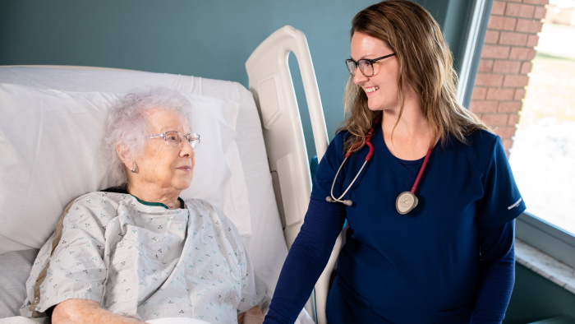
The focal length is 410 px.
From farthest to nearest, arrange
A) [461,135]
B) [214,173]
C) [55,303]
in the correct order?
[214,173]
[461,135]
[55,303]

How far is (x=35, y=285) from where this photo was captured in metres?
1.15

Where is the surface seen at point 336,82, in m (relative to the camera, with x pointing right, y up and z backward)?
(0.32, 0.51, -2.64)

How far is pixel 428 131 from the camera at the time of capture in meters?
1.29

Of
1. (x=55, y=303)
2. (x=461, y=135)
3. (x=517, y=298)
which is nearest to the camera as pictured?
(x=55, y=303)

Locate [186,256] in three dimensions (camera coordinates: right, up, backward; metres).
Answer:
(-0.33, -0.31, -1.32)

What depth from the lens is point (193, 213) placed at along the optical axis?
4.85ft

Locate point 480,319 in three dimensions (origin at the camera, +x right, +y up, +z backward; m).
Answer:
(0.60, -0.49, -1.26)

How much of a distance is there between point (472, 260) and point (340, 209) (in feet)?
1.44

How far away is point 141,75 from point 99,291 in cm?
98

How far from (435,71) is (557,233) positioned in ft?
4.38

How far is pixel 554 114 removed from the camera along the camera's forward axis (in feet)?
7.25

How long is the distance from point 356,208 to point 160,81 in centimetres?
104

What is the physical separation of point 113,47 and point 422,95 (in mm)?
1532

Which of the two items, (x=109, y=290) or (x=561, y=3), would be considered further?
(x=561, y=3)

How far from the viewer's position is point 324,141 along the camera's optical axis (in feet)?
5.15

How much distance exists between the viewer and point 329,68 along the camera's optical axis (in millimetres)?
2590

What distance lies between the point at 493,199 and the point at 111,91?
143cm

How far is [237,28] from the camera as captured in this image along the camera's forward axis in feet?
7.38

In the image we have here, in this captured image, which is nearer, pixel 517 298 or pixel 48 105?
pixel 48 105

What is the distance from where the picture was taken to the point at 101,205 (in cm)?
128

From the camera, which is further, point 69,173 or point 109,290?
point 69,173

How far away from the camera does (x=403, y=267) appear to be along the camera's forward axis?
1.25 metres
